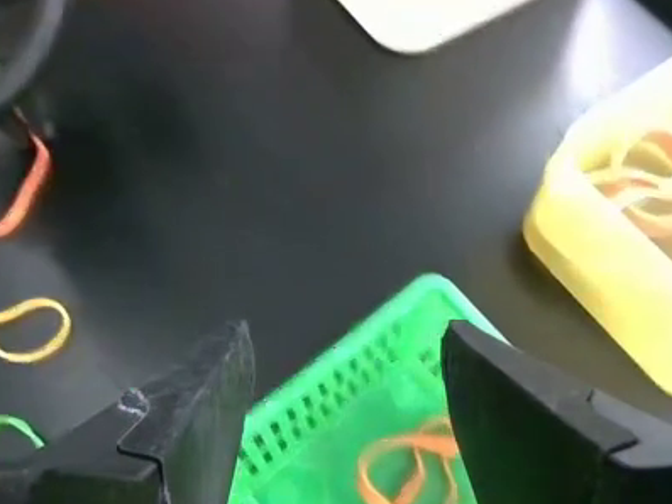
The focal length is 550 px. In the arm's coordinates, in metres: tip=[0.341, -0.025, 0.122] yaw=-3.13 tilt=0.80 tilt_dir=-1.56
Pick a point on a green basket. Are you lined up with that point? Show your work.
Green basket: pixel (364, 394)
Where the gripper would land, going straight down: (330, 431)
Offset right in the picture ≈ 0.014 m
Offset up in the picture ≈ 0.016 m
Picture right, in the arm's axes = (cos(yaw), sin(yaw)) = (cos(-3.13), sin(-3.13)) = (-1.000, -0.012)
Picture up, in the arm's axes = (-sin(yaw), cos(yaw)) = (0.012, -1.000)
Move = offset right × picture right + offset up × picture up = 0.014 × (-1.000, -0.012) + 0.016 × (0.012, -1.000) = (-0.014, -0.016) m
New position = tip + move = (0.341, -0.025) + (-0.014, -0.016) = (0.327, -0.041) m
Length of the move = √((-0.014)² + (-0.016)²) = 0.021 m
Lined up (within 0.02 m)? 0.021 ≥ 0.02, so no
